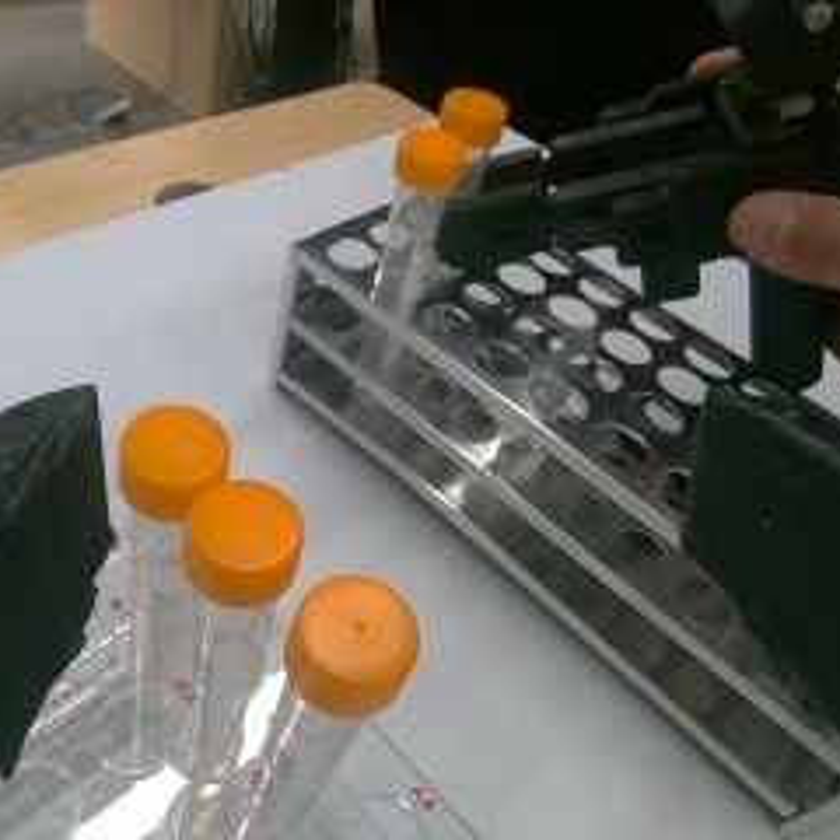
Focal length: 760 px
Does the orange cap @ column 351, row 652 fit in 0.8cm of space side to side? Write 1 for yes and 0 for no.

0

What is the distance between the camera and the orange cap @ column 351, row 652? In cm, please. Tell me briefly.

That's 11.8cm.

